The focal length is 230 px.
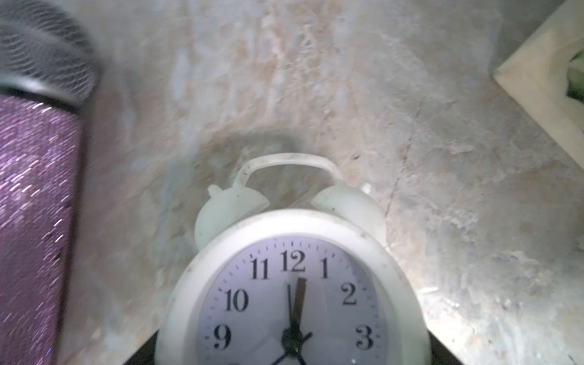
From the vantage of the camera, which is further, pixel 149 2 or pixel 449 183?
pixel 149 2

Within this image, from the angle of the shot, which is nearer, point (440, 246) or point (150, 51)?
point (440, 246)

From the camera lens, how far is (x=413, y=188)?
0.14 m

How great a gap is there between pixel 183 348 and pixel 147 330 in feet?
0.35

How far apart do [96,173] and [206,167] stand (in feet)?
0.26

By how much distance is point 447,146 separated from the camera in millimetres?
143

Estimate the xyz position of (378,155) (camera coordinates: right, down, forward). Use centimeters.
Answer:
(5.4, -1.5, 14.5)

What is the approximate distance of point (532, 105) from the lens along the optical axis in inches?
5.55

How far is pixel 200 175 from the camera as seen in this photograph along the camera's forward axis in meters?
0.15

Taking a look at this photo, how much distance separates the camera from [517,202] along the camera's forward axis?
139 mm

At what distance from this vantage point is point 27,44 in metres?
0.13

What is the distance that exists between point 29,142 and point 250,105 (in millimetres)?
126

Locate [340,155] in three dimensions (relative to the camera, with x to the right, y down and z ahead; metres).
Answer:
(0.031, -0.016, 0.146)

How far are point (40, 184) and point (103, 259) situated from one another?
0.180ft

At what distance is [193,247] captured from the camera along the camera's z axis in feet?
0.48

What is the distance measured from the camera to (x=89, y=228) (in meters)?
0.15

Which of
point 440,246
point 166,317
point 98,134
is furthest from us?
point 98,134

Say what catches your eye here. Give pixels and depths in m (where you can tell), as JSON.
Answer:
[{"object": "glittery purple microphone", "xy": [27, 193], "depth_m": 0.128}, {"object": "white twin-bell alarm clock", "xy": [293, 299]}]
